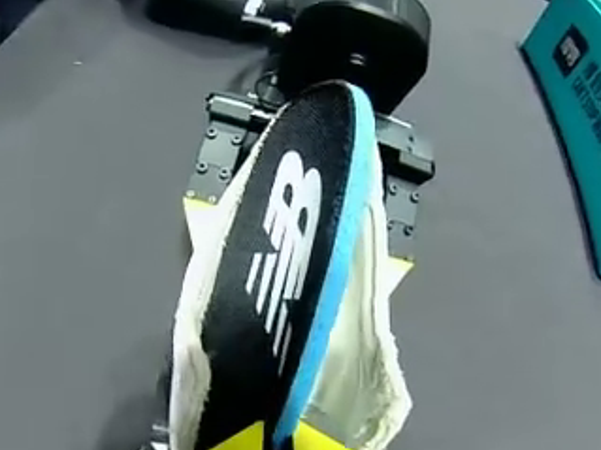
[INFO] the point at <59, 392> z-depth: 17.5 cm
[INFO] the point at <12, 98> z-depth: 27.5 cm
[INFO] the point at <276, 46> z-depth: 35.2 cm
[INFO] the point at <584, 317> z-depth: 26.5 cm
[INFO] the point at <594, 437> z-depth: 21.3 cm
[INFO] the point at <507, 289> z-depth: 26.2 cm
